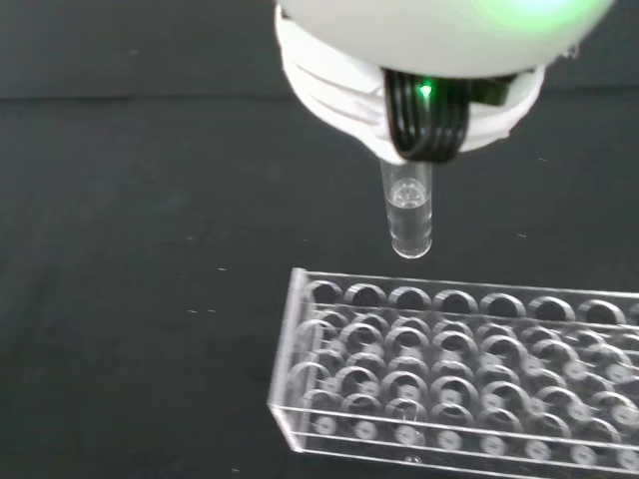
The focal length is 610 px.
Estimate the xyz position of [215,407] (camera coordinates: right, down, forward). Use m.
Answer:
(-0.076, 0.119, 0.434)

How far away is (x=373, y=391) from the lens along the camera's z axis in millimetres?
424

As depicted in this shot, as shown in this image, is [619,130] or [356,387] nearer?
[356,387]

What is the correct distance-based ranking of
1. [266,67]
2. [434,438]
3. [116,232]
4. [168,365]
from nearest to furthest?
[434,438], [168,365], [116,232], [266,67]

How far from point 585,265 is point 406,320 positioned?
0.14 m

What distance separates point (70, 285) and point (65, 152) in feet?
0.53

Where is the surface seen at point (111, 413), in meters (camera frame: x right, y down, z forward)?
(-0.151, 0.124, 0.440)

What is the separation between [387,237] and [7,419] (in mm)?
317

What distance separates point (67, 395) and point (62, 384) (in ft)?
0.04

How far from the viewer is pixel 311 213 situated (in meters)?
0.53

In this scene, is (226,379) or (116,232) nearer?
(226,379)

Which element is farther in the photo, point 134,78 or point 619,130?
point 134,78

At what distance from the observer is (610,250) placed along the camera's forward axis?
1.555ft

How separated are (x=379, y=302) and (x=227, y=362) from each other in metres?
0.12

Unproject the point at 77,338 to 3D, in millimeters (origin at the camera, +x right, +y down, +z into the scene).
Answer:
(-190, 77, 478)

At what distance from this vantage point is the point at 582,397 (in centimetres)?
40.7

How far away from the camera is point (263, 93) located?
62.3cm

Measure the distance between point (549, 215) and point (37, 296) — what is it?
424 millimetres

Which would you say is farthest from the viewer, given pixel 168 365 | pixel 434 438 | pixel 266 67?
pixel 266 67

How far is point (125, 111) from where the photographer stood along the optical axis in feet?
2.06

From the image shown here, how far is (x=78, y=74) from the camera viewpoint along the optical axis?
0.67m

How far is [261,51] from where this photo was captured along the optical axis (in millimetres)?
662

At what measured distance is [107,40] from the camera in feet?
2.30
